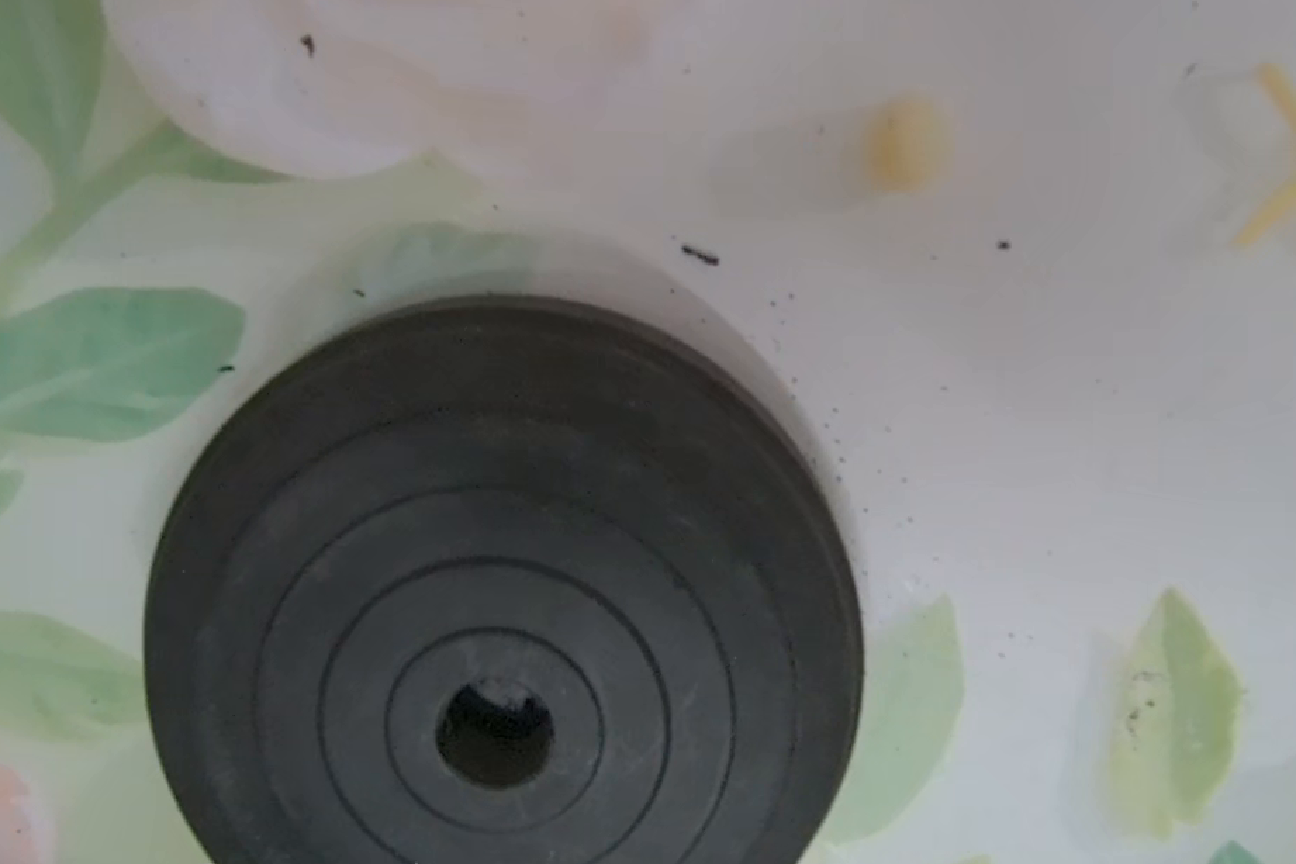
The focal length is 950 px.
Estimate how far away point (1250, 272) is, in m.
0.147
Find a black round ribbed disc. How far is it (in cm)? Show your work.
Pixel: (505, 594)
Edge pixels: (145, 652), (860, 652)
Apparent span = 860 - 145 = 715 px
Actual span ≈ 10.6 cm
Distance from the camera = focal length · actual span / apparent span = 950 · 10.6 / 715 = 14.1 cm
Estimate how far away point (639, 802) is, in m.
0.145
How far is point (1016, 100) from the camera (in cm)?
14.0
